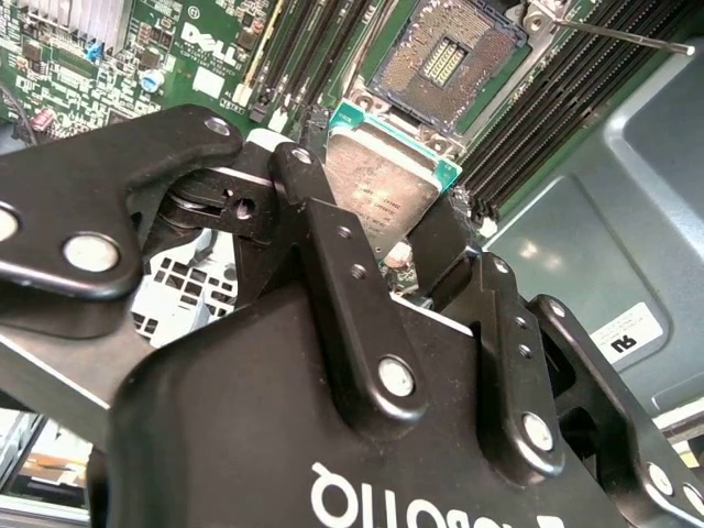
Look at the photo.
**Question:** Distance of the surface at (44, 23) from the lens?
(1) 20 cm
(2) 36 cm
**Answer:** 1

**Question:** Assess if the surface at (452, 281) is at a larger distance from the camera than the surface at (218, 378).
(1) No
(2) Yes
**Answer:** 2

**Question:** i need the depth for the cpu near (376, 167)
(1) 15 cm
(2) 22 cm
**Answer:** 1

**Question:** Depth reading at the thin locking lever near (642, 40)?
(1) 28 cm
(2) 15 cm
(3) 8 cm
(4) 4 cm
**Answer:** 2

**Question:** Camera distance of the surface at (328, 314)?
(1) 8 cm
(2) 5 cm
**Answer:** 1

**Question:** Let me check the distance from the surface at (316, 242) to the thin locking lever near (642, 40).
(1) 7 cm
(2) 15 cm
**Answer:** 2

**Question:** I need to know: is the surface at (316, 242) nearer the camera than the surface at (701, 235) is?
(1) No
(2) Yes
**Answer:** 2

